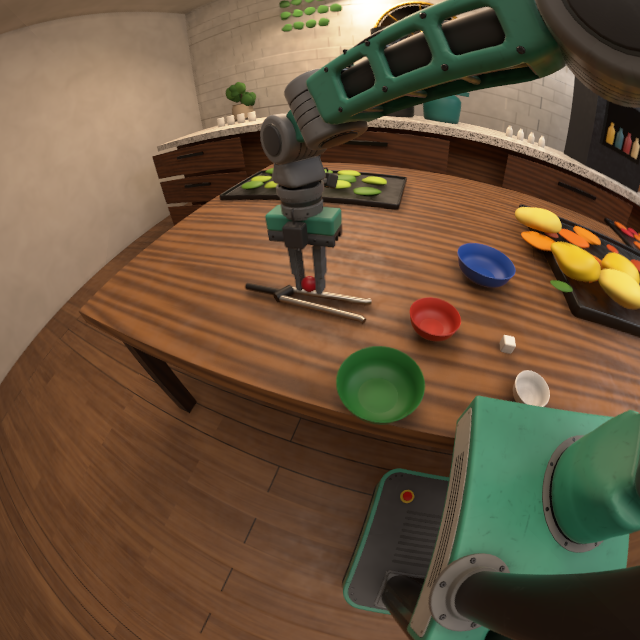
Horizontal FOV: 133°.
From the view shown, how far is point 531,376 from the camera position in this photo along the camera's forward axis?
437 millimetres

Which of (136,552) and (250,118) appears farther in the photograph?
(250,118)

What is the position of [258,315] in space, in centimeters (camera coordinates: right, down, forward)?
(-14.7, -1.1, 65.0)

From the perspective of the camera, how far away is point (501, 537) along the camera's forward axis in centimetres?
17.9

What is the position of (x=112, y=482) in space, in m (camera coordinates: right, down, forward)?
(-1.082, 0.847, 0.973)

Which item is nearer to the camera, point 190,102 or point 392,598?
point 392,598

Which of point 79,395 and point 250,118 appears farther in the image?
point 250,118

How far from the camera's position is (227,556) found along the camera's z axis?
0.792m

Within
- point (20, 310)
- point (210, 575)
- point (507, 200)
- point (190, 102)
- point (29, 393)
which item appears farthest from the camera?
point (190, 102)

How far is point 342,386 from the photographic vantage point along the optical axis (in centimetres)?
46.7

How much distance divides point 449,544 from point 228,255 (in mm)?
914

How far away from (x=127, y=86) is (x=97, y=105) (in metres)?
0.507

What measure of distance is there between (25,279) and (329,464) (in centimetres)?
320.1

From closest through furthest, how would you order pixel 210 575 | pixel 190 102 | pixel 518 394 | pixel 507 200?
pixel 518 394
pixel 210 575
pixel 507 200
pixel 190 102

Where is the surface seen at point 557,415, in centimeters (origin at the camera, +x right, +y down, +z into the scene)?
(32.3, 13.0, 26.2)

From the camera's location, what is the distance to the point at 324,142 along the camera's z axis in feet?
0.839

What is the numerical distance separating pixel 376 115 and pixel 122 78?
12.911 ft

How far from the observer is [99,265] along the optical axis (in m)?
2.509

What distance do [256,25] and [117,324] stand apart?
405.5 centimetres

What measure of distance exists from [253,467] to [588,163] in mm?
3044

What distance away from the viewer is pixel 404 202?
1100 millimetres

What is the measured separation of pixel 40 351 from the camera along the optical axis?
165.1 cm

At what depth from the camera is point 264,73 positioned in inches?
100.96
